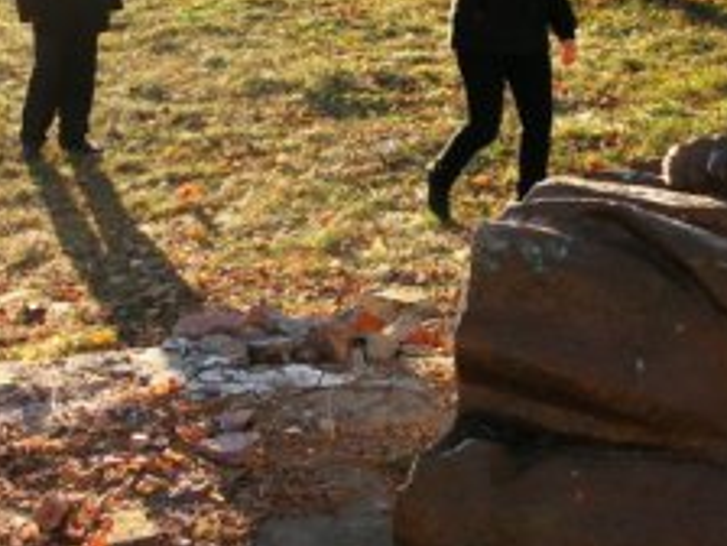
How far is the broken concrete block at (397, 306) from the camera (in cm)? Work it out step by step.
Opposite edges: (359, 309), (431, 298)
True span ≈ 25.7 cm
Apparent span = √((431 - 359)² + (309 - 298)²) = 73 px
Focal length ≈ 1540 px
Depth = focal length · true span / apparent span = 1540 · 25.7 / 73 = 542.2 cm
